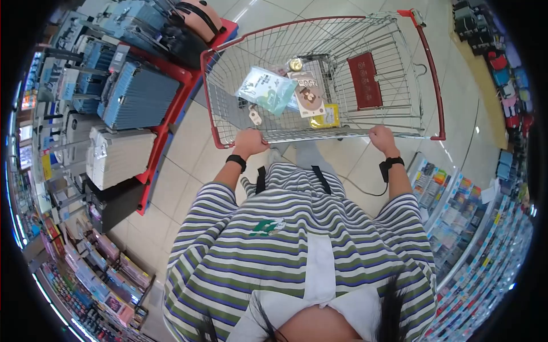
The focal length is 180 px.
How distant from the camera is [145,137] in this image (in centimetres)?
100.2

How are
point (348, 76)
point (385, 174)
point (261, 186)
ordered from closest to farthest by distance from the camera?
point (385, 174) → point (261, 186) → point (348, 76)

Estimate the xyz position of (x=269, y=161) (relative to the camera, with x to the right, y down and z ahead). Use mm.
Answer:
(-32, -34, 1385)

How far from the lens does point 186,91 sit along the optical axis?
1.115m

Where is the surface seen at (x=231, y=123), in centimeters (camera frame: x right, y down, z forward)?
(-22.7, -22.5, 90.4)

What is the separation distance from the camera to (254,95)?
2.696 ft

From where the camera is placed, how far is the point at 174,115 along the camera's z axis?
46.99 inches

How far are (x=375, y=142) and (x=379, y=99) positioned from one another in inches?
11.58

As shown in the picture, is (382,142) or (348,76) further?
(348,76)

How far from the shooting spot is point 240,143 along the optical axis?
1.789 feet

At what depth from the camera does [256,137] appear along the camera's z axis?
57.1 centimetres

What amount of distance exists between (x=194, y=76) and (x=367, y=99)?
1.169m

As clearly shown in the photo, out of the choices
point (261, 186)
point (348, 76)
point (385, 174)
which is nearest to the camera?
point (385, 174)

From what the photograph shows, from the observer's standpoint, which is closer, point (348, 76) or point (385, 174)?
point (385, 174)

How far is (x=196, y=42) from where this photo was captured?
2.911 ft

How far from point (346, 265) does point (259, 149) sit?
1.466ft

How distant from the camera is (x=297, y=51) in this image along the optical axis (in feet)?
2.459

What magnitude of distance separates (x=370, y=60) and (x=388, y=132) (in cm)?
37.5

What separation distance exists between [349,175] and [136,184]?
204.8 centimetres

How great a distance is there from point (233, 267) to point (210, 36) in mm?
1375

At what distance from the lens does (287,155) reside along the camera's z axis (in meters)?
1.445

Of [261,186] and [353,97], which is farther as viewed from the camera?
[353,97]

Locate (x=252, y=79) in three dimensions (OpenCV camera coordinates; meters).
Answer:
(-0.106, -0.431, 0.803)
